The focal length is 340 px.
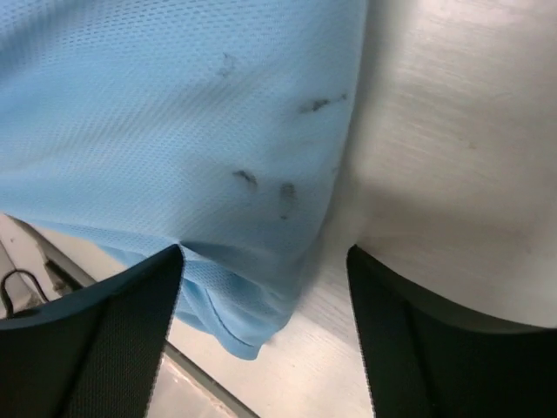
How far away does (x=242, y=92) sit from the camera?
93mm

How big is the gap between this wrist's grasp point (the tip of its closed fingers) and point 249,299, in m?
0.027

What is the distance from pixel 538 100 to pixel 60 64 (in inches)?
5.20

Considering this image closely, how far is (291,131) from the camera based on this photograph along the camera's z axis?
3.88 inches

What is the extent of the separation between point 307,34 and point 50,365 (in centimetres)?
9.0

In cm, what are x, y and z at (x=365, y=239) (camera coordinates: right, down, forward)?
(3.5, 1.0, 13.9)

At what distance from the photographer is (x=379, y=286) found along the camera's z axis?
0.342 feet

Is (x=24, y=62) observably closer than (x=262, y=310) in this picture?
Yes

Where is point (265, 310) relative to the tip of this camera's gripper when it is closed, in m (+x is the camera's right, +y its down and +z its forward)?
(0.000, 0.030, 0.017)

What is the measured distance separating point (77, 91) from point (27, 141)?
3.6 cm

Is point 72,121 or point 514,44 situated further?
point 72,121

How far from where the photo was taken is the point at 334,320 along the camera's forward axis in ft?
0.585

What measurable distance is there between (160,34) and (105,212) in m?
0.073

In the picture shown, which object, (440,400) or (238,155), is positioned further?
(238,155)

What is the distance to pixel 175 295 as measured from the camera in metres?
0.138

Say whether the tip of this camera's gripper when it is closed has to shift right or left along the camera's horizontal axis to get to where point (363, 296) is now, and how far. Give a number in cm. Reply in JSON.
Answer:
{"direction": "right", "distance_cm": 3.7}

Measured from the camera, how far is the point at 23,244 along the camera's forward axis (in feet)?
1.726

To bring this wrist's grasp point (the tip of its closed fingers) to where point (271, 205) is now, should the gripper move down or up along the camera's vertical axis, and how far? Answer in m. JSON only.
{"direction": "up", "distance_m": 0.020}

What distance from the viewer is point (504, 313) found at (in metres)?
0.120

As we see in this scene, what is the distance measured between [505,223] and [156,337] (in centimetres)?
12.0

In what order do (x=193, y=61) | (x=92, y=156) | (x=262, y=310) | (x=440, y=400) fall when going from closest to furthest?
1. (x=440, y=400)
2. (x=193, y=61)
3. (x=92, y=156)
4. (x=262, y=310)

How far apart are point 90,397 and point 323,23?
4.12 inches

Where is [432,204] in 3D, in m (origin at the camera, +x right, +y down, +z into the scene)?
(0.052, -0.003, 0.115)

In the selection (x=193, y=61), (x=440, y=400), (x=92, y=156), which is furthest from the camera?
(x=92, y=156)

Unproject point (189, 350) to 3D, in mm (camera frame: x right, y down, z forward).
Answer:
(-88, 134, 334)

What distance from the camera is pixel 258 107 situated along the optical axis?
0.308 ft

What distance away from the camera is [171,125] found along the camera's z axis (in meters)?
0.102
